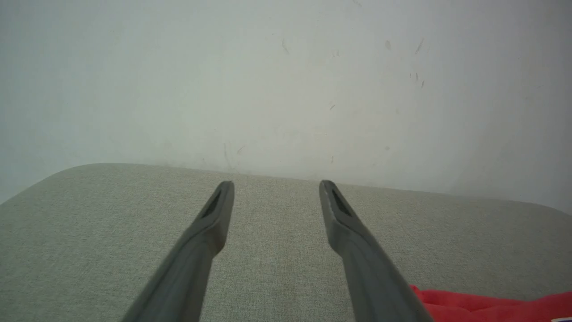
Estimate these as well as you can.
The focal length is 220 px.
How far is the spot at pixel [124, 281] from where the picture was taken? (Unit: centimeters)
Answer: Roughly 19.8 centimeters.
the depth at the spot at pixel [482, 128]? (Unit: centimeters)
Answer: 50.1 centimeters from the camera.
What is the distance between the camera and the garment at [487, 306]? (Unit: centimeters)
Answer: 19.2 centimeters or so.
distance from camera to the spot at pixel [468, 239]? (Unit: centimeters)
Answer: I'd say 28.2 centimeters.
